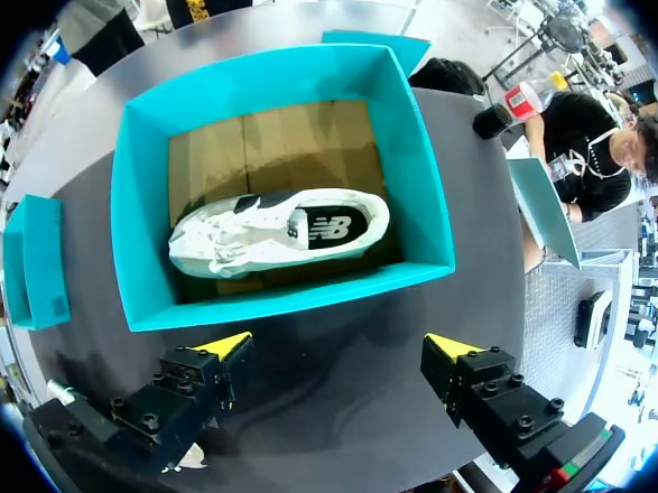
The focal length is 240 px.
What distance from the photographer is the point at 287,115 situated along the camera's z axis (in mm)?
342

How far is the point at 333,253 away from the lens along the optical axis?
0.249 m

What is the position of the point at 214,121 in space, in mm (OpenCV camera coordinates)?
(-195, -211, 325)

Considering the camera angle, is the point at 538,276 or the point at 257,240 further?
the point at 538,276

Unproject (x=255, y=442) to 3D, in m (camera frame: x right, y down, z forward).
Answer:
(-0.151, 0.382, 0.328)

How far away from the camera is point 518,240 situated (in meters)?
0.389

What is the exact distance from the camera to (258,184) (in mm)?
338

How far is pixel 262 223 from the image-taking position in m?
0.241

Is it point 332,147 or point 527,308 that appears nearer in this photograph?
point 332,147

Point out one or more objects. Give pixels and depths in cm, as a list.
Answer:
- white shoe (279, 232): 24.2 cm

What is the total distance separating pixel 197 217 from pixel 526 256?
924 millimetres

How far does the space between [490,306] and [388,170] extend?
1.085 feet

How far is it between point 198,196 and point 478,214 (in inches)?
19.23

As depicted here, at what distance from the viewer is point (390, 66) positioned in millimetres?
236

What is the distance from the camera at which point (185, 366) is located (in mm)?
63

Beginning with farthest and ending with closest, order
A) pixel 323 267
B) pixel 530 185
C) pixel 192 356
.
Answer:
pixel 530 185 → pixel 323 267 → pixel 192 356

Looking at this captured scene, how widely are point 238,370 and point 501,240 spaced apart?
492mm

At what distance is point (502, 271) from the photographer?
1.255ft
